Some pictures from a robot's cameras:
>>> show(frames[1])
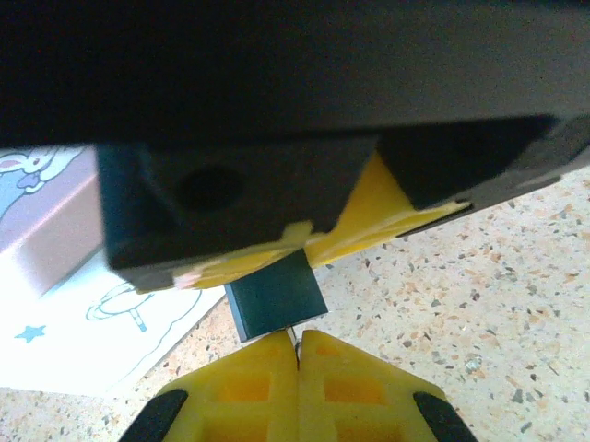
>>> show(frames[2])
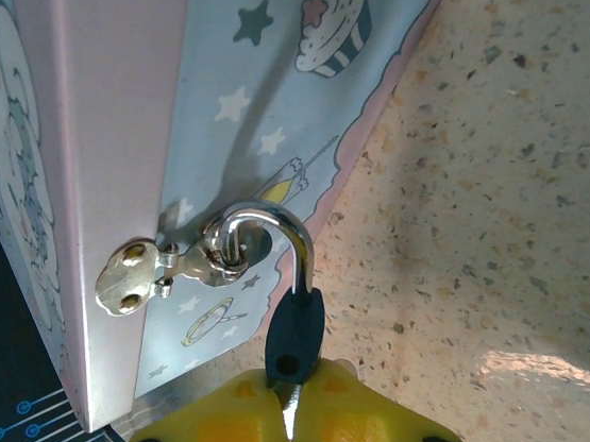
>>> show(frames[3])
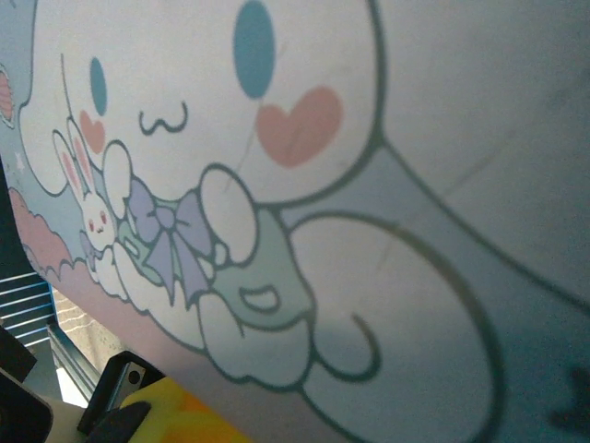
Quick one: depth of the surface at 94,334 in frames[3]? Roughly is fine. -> roughly 38cm
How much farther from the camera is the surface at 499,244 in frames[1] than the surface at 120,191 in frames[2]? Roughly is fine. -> 6cm
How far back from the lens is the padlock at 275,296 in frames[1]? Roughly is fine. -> roughly 8cm
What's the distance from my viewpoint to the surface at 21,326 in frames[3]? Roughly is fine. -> roughly 54cm
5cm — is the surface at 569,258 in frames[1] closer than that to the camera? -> no
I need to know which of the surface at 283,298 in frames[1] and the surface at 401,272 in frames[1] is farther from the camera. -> the surface at 401,272 in frames[1]
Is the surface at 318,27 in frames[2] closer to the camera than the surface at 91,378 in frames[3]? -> yes
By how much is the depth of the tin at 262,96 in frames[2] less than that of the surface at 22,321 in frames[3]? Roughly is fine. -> 47cm
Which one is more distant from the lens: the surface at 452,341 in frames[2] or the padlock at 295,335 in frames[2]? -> the surface at 452,341 in frames[2]
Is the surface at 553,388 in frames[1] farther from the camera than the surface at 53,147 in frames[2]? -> yes
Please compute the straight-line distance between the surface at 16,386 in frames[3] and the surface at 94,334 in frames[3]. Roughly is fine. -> roughly 30cm
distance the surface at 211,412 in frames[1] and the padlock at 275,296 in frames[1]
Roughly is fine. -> roughly 3cm
